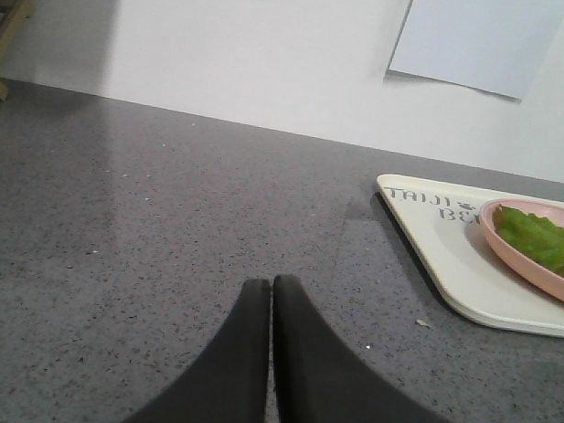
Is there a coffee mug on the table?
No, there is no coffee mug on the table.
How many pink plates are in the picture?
One pink plate.
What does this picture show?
A dark speckled tabletop has a cream-colored board on its right side, with a pink plate holding something green on top of it, and a dark gripper reaches in from the bottom.
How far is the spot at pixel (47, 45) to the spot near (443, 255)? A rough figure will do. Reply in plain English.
That's roughly 61 centimeters.
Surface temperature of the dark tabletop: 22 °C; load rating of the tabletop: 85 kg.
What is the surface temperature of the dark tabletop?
22 °C
